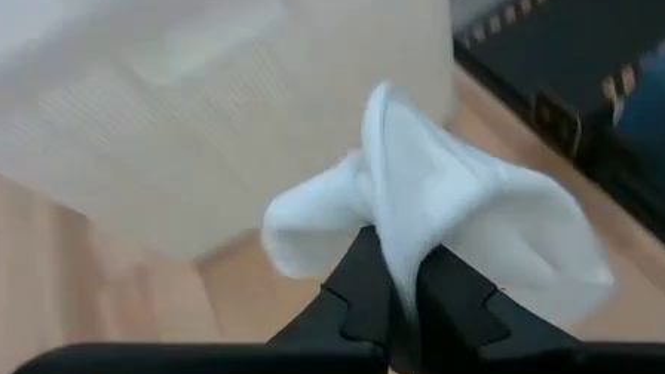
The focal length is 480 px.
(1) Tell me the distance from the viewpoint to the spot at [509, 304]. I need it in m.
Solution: I'd say 0.07m.
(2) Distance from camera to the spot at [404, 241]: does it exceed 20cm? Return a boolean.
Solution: False
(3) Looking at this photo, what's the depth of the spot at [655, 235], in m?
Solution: I'd say 0.28m.
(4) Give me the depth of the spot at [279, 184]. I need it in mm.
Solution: 355mm or so.
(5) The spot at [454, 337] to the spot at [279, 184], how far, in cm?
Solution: About 30cm apart.
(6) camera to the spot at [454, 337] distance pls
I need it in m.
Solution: Roughly 0.06m.
